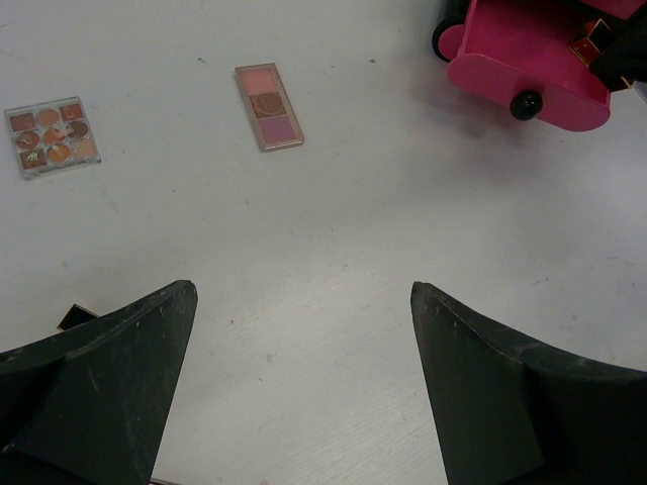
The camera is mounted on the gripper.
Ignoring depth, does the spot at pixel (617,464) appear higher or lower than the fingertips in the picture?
lower
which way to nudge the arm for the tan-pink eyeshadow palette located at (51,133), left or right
left
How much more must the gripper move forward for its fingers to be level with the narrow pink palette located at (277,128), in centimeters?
28.1
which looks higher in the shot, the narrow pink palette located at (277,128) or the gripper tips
the narrow pink palette located at (277,128)
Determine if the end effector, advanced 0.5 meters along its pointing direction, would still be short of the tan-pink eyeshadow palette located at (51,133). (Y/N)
N
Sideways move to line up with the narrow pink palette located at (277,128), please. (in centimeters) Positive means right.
-3.7
